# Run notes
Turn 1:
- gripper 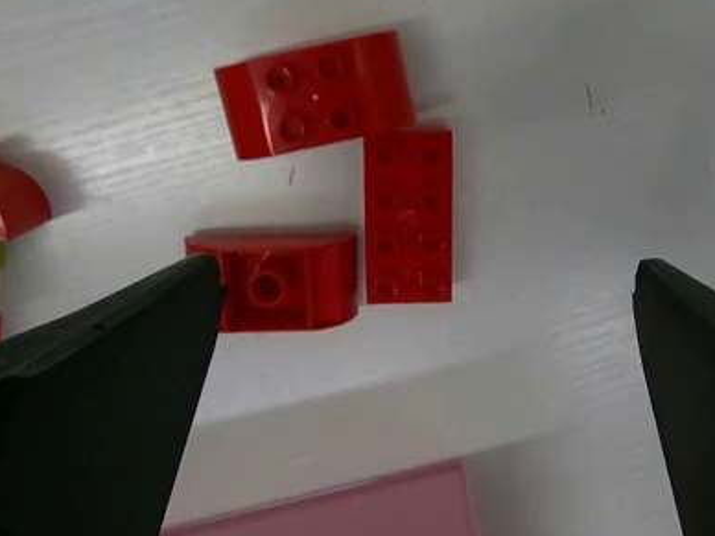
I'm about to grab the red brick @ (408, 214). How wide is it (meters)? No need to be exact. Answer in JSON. {"result_m": 0.03}
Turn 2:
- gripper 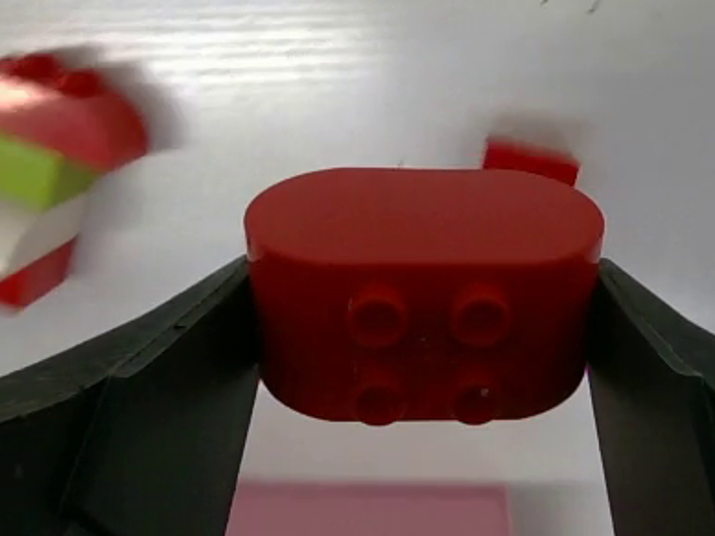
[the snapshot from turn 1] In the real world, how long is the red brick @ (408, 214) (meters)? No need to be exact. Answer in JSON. {"result_m": 0.06}
